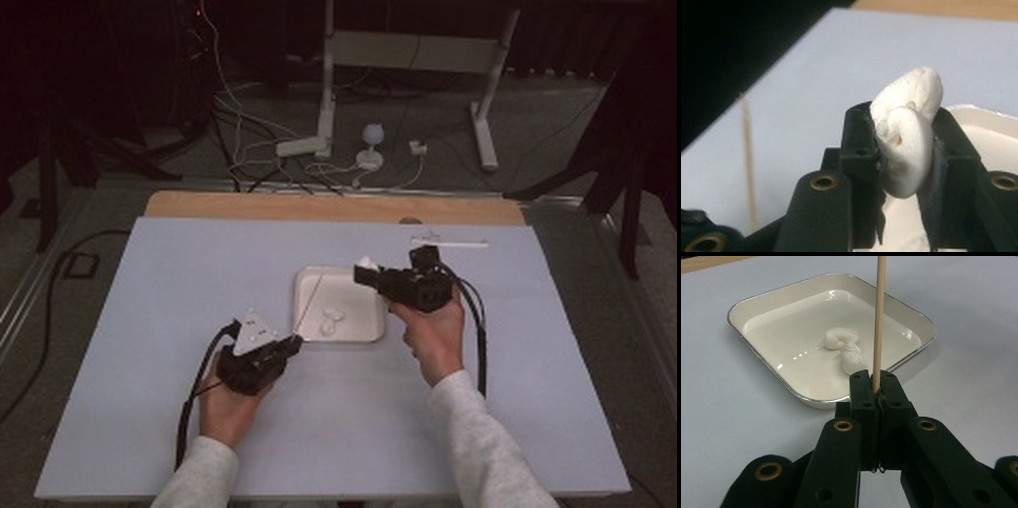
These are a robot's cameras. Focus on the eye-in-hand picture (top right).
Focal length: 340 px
1. distance from camera to the spot at (763, 126)? Answer in inches.
Looks like 17.0 inches.
2. the spot at (949, 5) vs the spot at (708, 211), which is further away
It's the spot at (949, 5).
3. Compute the depth of the spot at (920, 125) in camera coordinates. Answer in inches.
3.6 inches.
4. Which is the far one, the spot at (758, 191) or the spot at (1015, 191)?
The farther one is the spot at (758, 191).
5. More than 7 inches between the camera and the spot at (954, 88)? (Y/N)
Y.
6. How far is the spot at (954, 88) located from the spot at (708, 211)? Answer in inches.
Roughly 11.5 inches in a straight line.
